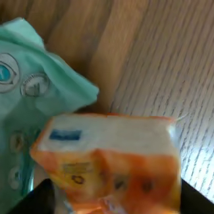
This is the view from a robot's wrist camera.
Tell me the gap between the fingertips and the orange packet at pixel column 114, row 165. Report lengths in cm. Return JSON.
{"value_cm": 2.9}

